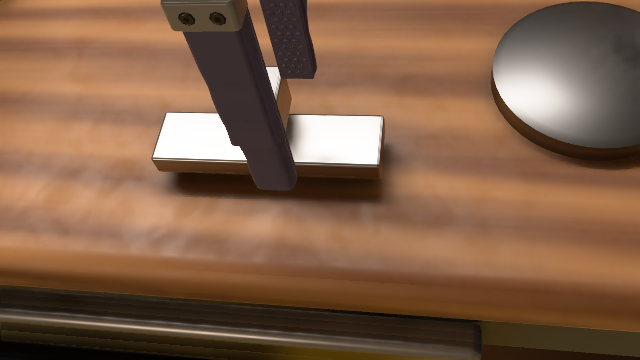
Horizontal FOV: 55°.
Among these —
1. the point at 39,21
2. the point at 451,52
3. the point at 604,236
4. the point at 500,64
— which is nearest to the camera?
the point at 604,236

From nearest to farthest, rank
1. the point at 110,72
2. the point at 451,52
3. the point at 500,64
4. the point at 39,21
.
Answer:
the point at 500,64
the point at 451,52
the point at 110,72
the point at 39,21

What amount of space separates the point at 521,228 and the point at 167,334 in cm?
26.5

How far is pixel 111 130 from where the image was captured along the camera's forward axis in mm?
388

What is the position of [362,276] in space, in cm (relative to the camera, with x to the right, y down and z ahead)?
(2.2, 5.0, 31.5)

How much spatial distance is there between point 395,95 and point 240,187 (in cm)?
11.0

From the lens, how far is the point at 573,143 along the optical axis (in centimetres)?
32.4

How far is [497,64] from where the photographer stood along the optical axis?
35.8 centimetres

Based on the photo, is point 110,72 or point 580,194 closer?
point 580,194

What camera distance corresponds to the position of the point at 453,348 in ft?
1.335

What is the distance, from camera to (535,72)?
347 millimetres

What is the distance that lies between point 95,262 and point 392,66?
213mm

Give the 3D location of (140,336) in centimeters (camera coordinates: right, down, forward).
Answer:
(-13.4, 11.7, 45.5)

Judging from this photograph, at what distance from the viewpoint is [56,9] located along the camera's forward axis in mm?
459

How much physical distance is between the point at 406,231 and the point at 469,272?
3.9 centimetres

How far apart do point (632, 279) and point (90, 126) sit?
1.066ft

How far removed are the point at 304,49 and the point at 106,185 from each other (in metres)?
0.161

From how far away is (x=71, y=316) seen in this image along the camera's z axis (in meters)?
0.457

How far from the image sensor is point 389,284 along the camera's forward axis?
1.024ft

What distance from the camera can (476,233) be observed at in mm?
318

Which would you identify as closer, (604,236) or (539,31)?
(604,236)

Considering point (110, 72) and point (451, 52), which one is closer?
point (451, 52)

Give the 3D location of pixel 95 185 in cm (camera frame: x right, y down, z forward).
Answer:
(-13.5, 0.3, 36.7)
